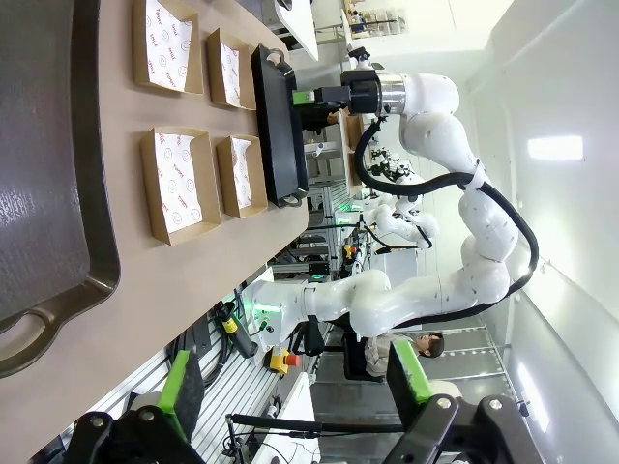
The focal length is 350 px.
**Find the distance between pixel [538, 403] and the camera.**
8.9 feet

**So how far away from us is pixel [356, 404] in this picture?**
12.0 feet

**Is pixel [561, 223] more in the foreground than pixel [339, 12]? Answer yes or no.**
yes

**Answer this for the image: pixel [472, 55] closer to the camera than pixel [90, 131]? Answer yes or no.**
no

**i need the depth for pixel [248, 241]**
2.2 feet

